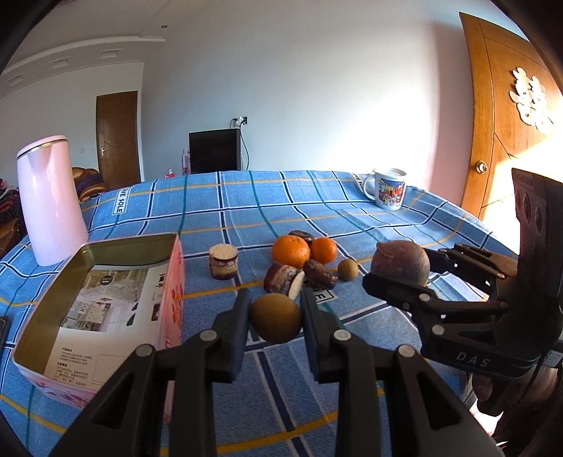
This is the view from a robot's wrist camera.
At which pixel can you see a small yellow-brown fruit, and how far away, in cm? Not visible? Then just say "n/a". column 347, row 270, 23.7 centimetres
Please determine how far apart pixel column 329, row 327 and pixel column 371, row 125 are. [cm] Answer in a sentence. The segment joining pixel column 329, row 327 and pixel column 371, row 125 has a length of 132.8 centimetres.
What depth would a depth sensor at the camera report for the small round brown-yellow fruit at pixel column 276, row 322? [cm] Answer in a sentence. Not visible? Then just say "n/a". The small round brown-yellow fruit at pixel column 276, row 322 is at a depth of 9.9 centimetres.
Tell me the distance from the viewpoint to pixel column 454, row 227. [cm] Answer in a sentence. From the look of it, pixel column 454, row 227 is 36.2 centimetres from the camera.
